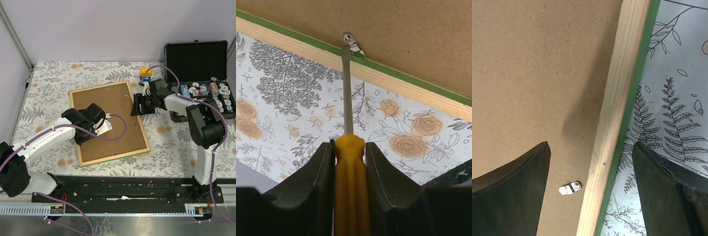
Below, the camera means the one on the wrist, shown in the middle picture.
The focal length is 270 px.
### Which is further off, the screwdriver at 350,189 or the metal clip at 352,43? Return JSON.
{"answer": "metal clip"}

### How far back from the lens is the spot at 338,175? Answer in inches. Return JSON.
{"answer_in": 4.5}

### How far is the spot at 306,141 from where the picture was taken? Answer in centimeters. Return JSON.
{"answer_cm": 35.0}

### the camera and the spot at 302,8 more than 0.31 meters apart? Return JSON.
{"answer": false}

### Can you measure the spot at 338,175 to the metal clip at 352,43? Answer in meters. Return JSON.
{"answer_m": 0.123}

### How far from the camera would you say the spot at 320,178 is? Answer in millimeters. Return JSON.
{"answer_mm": 90}

